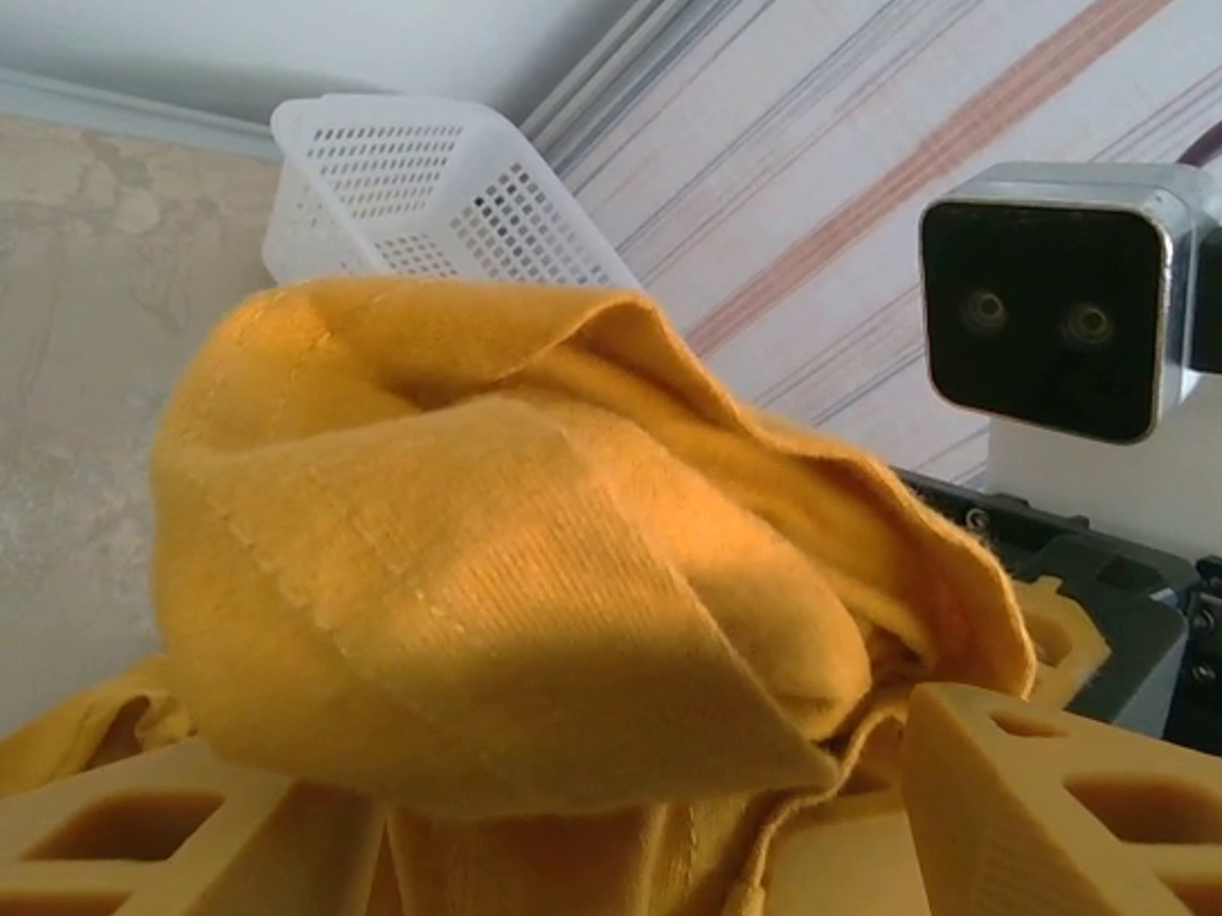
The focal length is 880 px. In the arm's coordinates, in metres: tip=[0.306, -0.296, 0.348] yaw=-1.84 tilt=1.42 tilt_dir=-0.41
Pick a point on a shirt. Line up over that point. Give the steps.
Shirt: pixel (527, 570)
Where the gripper would land: below the image
Gap right in the image ≈ -0.032 m
Gap up in the image ≈ -0.012 m (measured in the arm's xy plane; from this camera angle, the point appears above the landing spot)
Image right, in the arm's axes = (cos(yaw), sin(yaw)) = (cos(-1.84), sin(-1.84)) = (-0.266, -0.964)
Image up, in the arm's axes = (-sin(yaw), cos(yaw)) = (0.964, -0.266)
Move = gap right × image right + gap up × image up = -0.032 × (-0.266, -0.964) + (-0.012) × (0.964, -0.266) = (-0.003, 0.034) m
New position = tip + move = (0.306, -0.296) + (-0.003, 0.034) = (0.303, -0.262) m
Distance to move = √((-0.003)² + 0.034²) = 0.034 m
Lined up already (within 0.02 m)? 0.034 ≥ 0.02, so no
